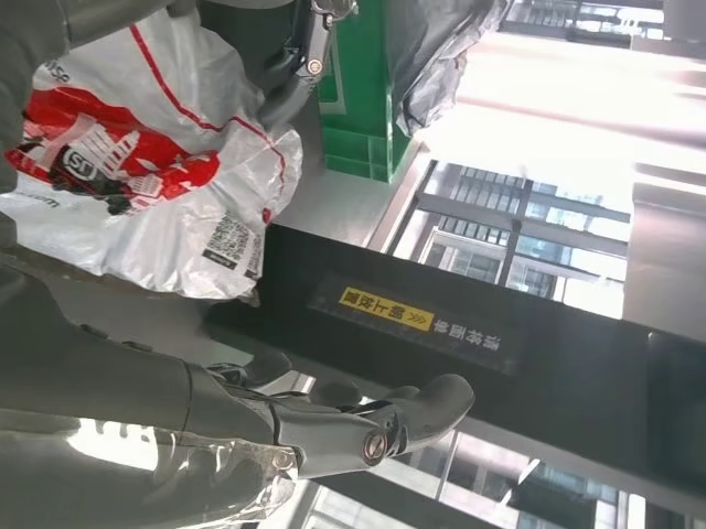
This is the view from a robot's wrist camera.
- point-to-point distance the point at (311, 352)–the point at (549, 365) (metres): 0.208
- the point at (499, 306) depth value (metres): 0.449
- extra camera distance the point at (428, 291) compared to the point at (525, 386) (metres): 0.063
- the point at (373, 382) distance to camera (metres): 0.409
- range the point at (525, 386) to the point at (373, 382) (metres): 0.128
